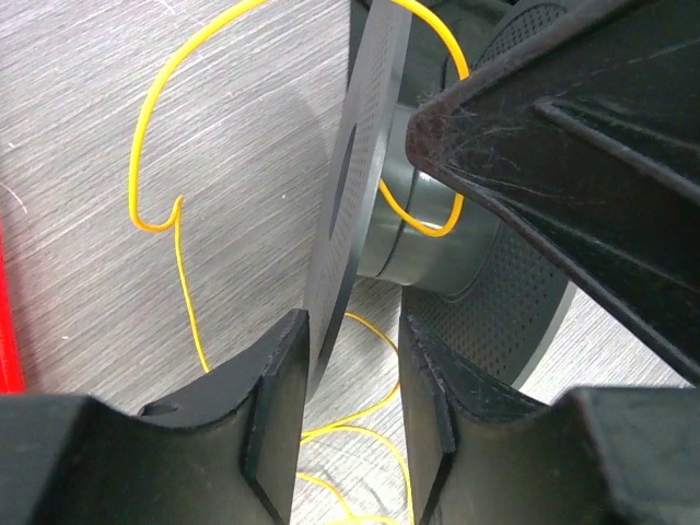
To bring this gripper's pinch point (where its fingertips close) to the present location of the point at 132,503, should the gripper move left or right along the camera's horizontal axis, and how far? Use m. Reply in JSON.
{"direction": "left", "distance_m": 0.021}

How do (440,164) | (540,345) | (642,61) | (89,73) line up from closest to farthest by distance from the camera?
(642,61) → (440,164) → (540,345) → (89,73)

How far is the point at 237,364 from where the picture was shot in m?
0.098

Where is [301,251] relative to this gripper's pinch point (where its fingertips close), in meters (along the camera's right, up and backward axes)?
(-0.032, 0.026, -0.162)

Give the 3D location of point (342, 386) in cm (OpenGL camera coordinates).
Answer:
(-0.4, -7.8, -29.9)

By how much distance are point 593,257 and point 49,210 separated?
30.7 cm

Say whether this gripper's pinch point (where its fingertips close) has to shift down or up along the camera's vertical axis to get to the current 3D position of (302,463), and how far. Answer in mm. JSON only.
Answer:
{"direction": "down", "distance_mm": 103}

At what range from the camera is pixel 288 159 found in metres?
0.322

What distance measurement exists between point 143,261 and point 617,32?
281 millimetres

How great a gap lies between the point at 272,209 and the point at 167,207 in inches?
2.59

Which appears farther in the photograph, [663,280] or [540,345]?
[540,345]

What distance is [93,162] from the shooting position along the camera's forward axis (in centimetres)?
29.9

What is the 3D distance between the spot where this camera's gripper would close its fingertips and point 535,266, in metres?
0.067

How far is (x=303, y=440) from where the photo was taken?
288mm

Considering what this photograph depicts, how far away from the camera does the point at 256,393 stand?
0.084 meters

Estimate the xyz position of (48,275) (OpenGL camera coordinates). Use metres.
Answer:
(-0.178, -0.007, -0.281)

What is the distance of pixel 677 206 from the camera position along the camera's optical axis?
70mm

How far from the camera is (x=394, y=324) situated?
0.312 m

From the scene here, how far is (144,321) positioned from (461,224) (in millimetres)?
201

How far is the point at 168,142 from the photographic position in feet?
1.016

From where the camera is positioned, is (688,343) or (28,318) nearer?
(688,343)

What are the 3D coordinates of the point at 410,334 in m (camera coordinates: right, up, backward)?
(0.016, -0.018, -0.121)

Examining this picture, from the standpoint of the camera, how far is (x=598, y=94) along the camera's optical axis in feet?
0.238

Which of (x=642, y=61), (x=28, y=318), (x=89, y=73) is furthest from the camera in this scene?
(x=89, y=73)

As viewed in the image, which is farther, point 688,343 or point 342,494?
point 342,494

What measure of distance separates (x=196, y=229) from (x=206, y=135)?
6.5 cm

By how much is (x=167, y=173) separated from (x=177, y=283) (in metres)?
0.072
